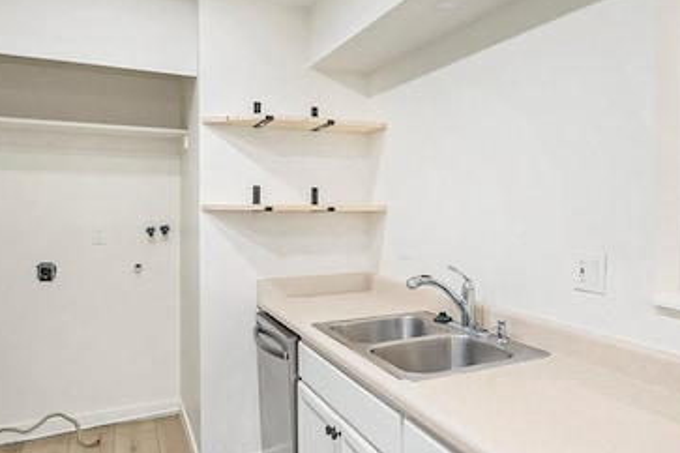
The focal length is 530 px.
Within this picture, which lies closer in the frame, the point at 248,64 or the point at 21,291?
the point at 248,64

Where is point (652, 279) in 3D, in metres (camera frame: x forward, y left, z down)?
(1.34, -0.85, 0.15)

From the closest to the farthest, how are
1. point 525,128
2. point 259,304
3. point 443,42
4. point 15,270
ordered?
1. point 525,128
2. point 443,42
3. point 259,304
4. point 15,270

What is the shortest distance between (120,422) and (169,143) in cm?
174

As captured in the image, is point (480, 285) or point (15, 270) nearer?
point (480, 285)

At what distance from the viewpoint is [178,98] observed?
12.0 feet

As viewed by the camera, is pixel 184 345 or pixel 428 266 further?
pixel 184 345

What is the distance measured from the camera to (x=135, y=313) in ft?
11.8

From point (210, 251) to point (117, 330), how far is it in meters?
1.14

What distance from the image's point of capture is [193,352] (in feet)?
10.0

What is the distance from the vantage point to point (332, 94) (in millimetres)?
3047

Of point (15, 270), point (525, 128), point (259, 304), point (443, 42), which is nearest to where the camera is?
point (525, 128)

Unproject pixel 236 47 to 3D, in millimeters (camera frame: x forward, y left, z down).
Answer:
(2863, 504, -925)

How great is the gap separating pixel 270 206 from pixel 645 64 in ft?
6.02

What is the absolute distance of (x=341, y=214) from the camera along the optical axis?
10.2 feet

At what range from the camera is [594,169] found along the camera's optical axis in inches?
60.0

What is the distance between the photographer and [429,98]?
246 cm

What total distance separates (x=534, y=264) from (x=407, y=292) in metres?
0.91

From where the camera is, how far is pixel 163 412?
12.1 feet

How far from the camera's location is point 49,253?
11.3ft

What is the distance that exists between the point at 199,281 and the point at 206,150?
0.66 meters

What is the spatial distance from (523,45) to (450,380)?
1194 millimetres

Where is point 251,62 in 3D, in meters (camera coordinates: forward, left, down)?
(2.89, 0.43, -0.86)
